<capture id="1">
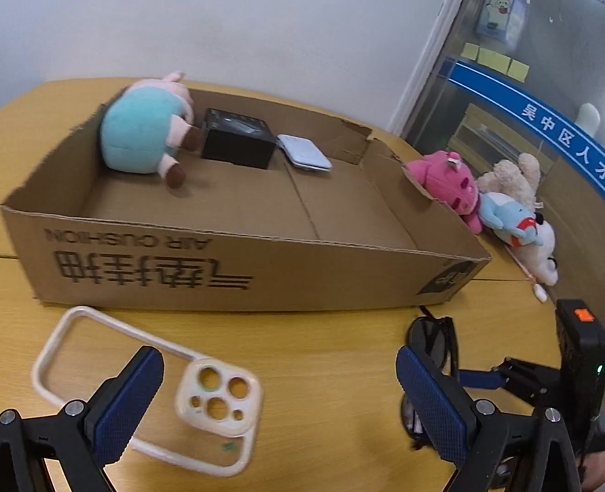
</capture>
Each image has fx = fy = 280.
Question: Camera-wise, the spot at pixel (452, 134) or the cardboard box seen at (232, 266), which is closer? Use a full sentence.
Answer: Of the spot at pixel (452, 134) and the cardboard box seen at (232, 266), the camera is closer to the cardboard box seen at (232, 266).

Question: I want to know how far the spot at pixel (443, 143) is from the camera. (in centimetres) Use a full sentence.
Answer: Looking through the camera, the spot at pixel (443, 143) is about 97.1cm away.

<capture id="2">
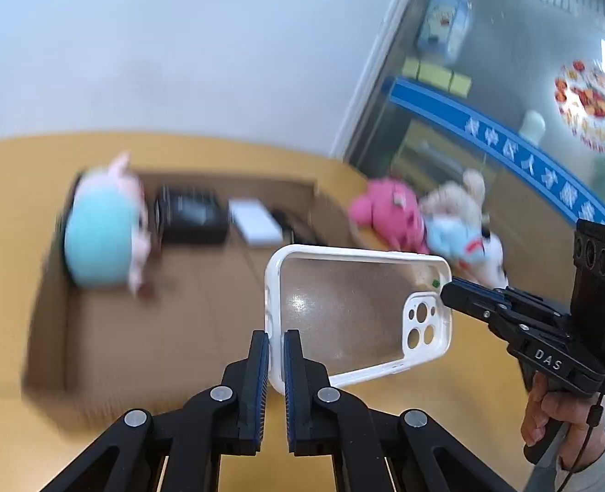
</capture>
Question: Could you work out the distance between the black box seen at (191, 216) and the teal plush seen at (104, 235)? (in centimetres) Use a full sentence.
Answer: From the black box seen at (191, 216) to the teal plush seen at (104, 235) it is 14.7cm.

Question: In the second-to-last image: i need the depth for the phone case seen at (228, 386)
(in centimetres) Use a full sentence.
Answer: The phone case seen at (228, 386) is at a depth of 15.9cm.

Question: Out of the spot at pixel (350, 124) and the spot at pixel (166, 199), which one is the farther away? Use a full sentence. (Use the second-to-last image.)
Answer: Of the spot at pixel (350, 124) and the spot at pixel (166, 199), the one farther from the camera is the spot at pixel (350, 124).

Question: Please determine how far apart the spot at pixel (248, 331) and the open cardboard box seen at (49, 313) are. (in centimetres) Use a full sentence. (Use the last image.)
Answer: The distance from the spot at pixel (248, 331) to the open cardboard box seen at (49, 313) is 21.9cm.

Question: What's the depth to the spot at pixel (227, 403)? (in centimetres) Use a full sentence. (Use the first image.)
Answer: The picture puts the spot at pixel (227, 403) at a depth of 14.6cm.

